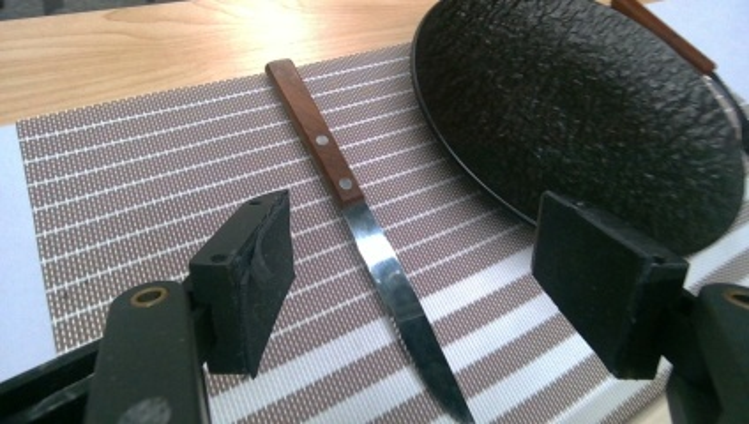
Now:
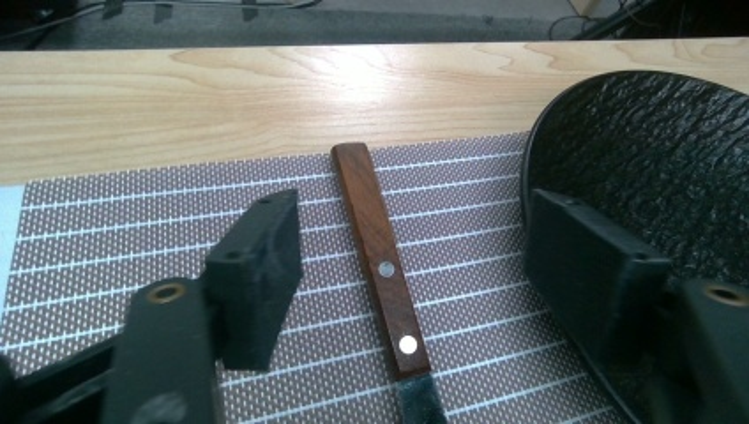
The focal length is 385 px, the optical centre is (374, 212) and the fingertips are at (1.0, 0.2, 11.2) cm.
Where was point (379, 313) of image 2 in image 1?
[323, 173]
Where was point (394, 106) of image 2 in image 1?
[309, 36]
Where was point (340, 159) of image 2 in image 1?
[273, 73]
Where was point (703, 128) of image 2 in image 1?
[546, 21]
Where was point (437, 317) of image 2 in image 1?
[366, 172]
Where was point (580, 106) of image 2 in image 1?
[452, 12]
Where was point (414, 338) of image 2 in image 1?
[349, 179]
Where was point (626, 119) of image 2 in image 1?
[488, 19]
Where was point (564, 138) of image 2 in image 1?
[441, 36]
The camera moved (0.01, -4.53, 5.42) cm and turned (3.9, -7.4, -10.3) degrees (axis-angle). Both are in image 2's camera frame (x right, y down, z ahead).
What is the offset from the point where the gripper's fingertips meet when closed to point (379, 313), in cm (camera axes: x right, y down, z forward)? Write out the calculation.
Match in image 1: (323, 173)
Lens distortion: small
Without the rotation = (323, 173) rotated by (-3.9, 7.4, 10.3) degrees = (378, 195)
Shift in y = 195 - 313 = -118 px
Pixels from centre = 195 - 212 = -17 px
Depth = (focal length * move down - pixels from centre * move ahead) / shift = (385 * (-4.53) - (-17) * 5.42) / (-118) = (-1744.05 - (-92.14)) / (-118) = -1651.91 / (-118) = 14.0 cm
Right of the camera = (x - centre x) * depth / focal length = (379 - 374) * 14.0 / 385 = 0.2 cm
Down from the camera = (y - centre y) * depth / focal length = (313 - 212) * 14.0 / 385 = 3.7 cm
From the fingertips = (right, down, depth) - fingertips = (0.2, 3.7, 14.0) - (1.0, 0.2, 11.2) = (-0.8, 3.5, 2.8) cm
Between the fingers? no
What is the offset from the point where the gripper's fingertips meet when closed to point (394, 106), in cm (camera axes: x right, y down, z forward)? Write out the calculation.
Match in image 1: (309, 36)
Lens distortion: small
Without the rotation = (309, 36) rotated by (-3.9, 7.4, 10.3) degrees = (389, 64)
Shift in y = 64 - 106 = -42 px
Pixels from centre = 64 - 212 = -148 px
Depth = (focal length * move down - pixels from centre * move ahead) / shift = (385 * (-4.53) - (-148) * 5.42) / (-42) = (-1744.05 - (-802.16)) / (-42) = -941.89 / (-42) = 22.4 cm
Right of the camera = (x - centre x) * depth / focal length = (394 - 374) * 22.4 / 385 = 1.2 cm
Down from the camera = (y - centre y) * depth / focal length = (106 - 212) * 22.4 / 385 = -6.2 cm
From the fingertips = (right, down, depth) - fingertips = (1.2, -6.2, 22.4) - (1.0, 0.2, 11.2) = (0.2, -6.4, 11.2) cm
Between the fingers? no
